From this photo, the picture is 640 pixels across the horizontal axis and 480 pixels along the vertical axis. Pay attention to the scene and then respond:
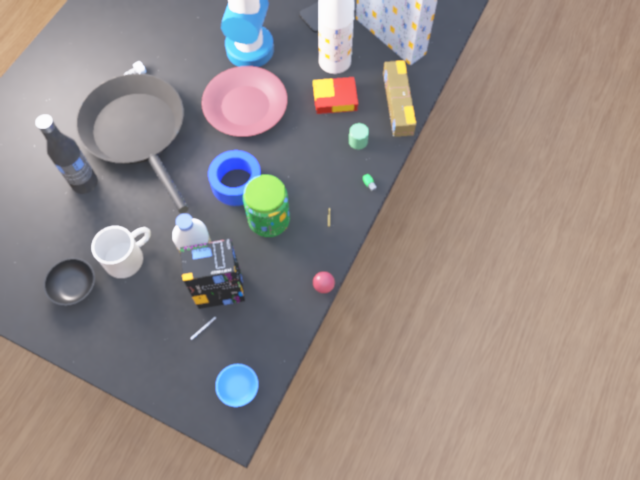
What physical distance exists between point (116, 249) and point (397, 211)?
106.8 centimetres

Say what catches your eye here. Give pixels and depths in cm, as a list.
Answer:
- cylinder (358, 136): 145.2 cm

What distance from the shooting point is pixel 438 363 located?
1.984m

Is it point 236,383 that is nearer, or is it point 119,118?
point 236,383

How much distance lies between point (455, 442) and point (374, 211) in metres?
0.837

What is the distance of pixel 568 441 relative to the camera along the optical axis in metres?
1.889

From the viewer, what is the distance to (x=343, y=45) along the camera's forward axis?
1494mm

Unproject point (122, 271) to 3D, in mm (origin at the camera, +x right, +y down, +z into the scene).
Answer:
(-399, 64, 1334)

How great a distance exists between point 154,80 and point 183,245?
48.9 cm

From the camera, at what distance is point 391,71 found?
152.5 centimetres

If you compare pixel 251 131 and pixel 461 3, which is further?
pixel 461 3

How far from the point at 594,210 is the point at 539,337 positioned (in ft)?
1.631

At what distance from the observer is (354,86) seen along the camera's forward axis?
1.527m

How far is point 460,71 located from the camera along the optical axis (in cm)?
243.5

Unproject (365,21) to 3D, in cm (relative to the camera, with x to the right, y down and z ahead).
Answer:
(11.2, -53.6, 162.0)

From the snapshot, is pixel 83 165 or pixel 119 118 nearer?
pixel 83 165

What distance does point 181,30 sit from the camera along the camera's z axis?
5.362 feet

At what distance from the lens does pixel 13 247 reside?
1.393 metres
